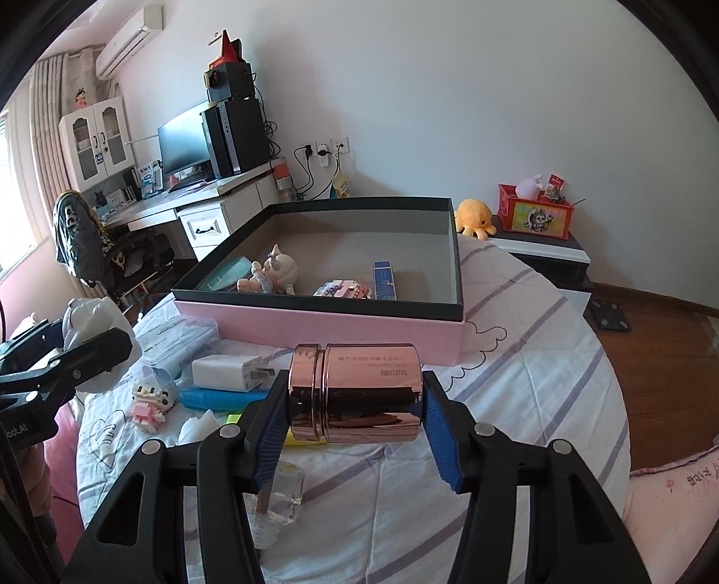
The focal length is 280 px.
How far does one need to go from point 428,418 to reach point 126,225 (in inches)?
75.25

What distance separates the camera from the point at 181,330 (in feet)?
0.733

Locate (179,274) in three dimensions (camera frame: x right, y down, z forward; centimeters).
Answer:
(-145.3, -15.7, 193.0)

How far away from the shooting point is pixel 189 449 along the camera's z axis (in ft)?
0.210

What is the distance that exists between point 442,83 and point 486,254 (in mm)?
1109

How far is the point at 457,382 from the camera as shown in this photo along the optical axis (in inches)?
7.49

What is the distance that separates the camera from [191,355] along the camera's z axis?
0.212 metres

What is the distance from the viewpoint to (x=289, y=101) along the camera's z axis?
116.3 centimetres

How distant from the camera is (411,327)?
19.2 centimetres

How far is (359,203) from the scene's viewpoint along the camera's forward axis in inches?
15.34

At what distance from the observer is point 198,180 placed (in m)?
1.301

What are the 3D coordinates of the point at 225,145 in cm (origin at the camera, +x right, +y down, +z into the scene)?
(-60.4, -67.9, 104.5)

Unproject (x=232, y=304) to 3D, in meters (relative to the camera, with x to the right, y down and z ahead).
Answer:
(-0.112, 0.010, 0.230)

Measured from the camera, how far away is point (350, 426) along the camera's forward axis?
0.097m

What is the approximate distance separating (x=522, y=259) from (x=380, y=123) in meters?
0.876

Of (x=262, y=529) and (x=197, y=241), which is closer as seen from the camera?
(x=262, y=529)

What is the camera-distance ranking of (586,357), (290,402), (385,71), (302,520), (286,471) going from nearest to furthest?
(290,402)
(302,520)
(286,471)
(586,357)
(385,71)

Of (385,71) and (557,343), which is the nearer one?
(557,343)

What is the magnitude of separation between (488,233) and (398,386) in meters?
1.103

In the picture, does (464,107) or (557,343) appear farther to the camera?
(464,107)

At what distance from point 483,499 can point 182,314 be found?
1.012 feet

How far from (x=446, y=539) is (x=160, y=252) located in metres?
1.932

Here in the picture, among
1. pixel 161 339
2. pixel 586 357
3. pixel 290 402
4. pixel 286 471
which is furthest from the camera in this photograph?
pixel 161 339
